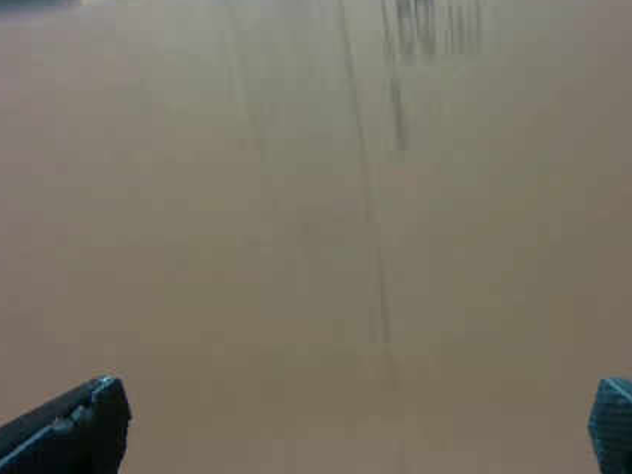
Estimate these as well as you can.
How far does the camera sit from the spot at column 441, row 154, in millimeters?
About 431 mm
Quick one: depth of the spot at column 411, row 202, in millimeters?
About 450 mm
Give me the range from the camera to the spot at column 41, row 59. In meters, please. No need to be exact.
About 0.48 m
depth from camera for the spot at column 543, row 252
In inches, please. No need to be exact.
About 17 in
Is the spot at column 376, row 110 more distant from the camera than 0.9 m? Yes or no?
No
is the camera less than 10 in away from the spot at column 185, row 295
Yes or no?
No
